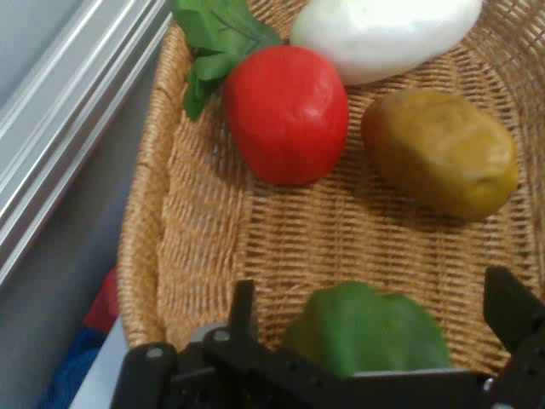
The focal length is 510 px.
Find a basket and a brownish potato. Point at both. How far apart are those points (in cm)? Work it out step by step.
Basket: at (195, 256), depth ≈ 29.0 cm
Brownish potato: at (443, 151), depth ≈ 26.1 cm
Difference across the image ≈ 14.1 cm
Depth difference = 29.0 - 26.1 = 2.9 cm
Distance = sqrt(difference across the image^2 + depth difference^2) = sqrt(14.1^2 + 2.9^2) = 14.4 cm
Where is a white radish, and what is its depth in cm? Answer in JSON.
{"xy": [383, 30], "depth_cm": 30.1}
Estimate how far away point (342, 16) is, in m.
0.299
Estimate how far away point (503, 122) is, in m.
0.328
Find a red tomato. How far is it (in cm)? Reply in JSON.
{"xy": [288, 112], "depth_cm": 26.9}
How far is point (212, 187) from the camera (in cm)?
31.3
